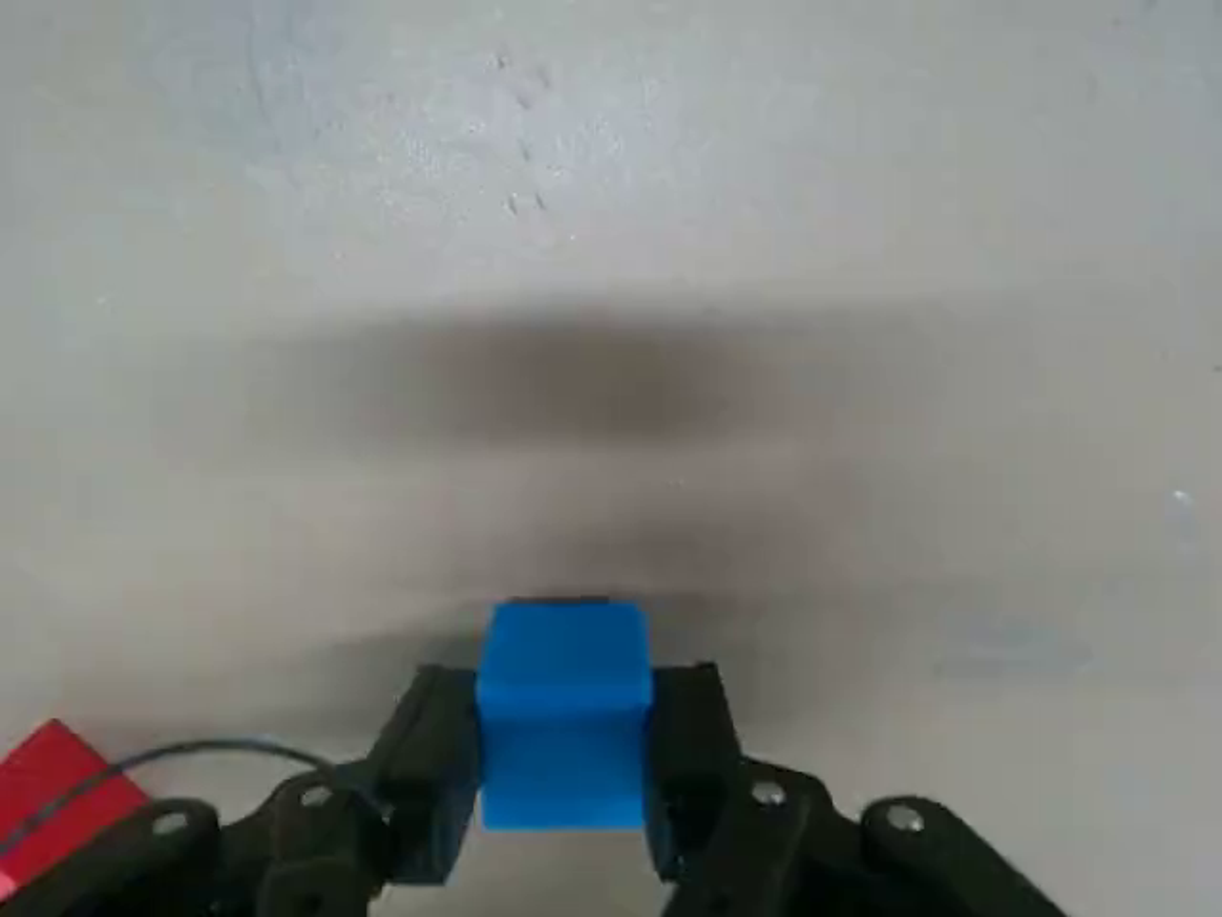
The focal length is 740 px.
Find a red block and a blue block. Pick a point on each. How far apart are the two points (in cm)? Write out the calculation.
Red block: pixel (52, 759), depth ~ 18.2 cm
Blue block: pixel (566, 679), depth ~ 12.8 cm
Gap in the image plane ~ 13.6 cm
Depth gap = 18.2 - 12.8 = 5.4 cm
Total distance = sqrt(gap in the image plane**2 + depth gap**2) = sqrt(13.6**2 + 5.4**2) = 14.6 cm
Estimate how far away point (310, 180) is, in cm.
15.3
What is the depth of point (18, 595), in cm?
17.6
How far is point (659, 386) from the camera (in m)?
0.167
